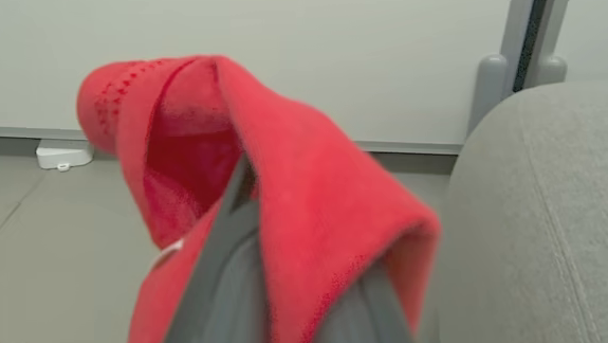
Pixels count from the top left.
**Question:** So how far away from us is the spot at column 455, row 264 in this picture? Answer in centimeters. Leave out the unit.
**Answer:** 46.9

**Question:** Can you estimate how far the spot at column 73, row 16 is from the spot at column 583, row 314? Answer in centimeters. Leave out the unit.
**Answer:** 72.9

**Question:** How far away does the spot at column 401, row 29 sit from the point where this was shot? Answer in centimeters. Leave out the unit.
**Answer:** 70.7

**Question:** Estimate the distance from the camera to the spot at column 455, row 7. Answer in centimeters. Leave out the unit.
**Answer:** 68.1

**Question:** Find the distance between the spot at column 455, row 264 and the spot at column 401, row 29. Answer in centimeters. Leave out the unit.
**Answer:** 36.7

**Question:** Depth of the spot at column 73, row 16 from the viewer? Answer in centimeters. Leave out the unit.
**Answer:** 73.1

